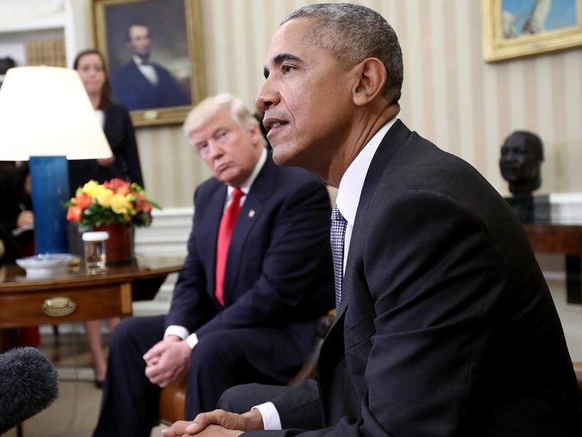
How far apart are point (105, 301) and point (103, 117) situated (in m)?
1.77

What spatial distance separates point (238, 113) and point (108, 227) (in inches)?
30.6

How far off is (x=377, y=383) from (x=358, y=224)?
0.99 ft

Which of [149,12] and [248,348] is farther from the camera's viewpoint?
[149,12]

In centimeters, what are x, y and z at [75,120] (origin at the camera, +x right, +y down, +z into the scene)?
(-89, -41, 307)

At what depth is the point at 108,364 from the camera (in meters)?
2.76

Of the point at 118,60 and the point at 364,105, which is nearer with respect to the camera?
the point at 364,105

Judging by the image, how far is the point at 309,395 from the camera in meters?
1.74

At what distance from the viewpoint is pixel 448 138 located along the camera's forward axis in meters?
4.74

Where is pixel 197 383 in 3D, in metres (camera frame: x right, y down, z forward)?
(-0.31, 0.54, 2.43)

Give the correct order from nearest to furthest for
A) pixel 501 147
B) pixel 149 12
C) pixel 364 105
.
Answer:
pixel 364 105
pixel 501 147
pixel 149 12

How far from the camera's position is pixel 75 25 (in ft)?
18.7

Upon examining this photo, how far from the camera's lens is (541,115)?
4.36m

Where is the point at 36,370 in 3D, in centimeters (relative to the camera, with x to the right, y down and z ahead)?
(-30, 18, 88)

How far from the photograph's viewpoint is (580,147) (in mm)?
4201

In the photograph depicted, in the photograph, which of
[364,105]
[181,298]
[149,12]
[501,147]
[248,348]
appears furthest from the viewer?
[149,12]

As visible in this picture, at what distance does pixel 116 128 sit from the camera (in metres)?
4.44

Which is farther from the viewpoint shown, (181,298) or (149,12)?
(149,12)

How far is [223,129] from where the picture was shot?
284cm

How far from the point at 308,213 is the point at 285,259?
0.20 meters

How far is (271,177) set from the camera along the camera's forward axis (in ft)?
9.34

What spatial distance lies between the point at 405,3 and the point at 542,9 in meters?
0.96

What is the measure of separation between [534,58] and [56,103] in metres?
2.76
